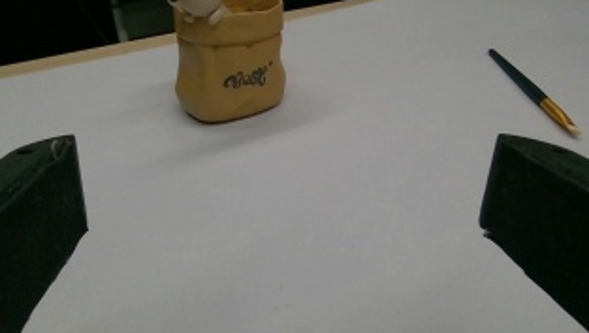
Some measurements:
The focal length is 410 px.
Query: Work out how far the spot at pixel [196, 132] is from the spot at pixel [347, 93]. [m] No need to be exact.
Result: About 0.13m.
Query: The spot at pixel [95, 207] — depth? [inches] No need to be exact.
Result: Close to 9in.
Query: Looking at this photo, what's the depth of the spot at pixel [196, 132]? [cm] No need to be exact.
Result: Roughly 29cm from the viewpoint.
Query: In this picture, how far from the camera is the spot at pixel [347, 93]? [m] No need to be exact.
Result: Looks like 0.34m.
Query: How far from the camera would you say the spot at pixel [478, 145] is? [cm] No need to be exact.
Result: About 28cm.
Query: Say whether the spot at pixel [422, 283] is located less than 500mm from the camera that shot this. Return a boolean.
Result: True
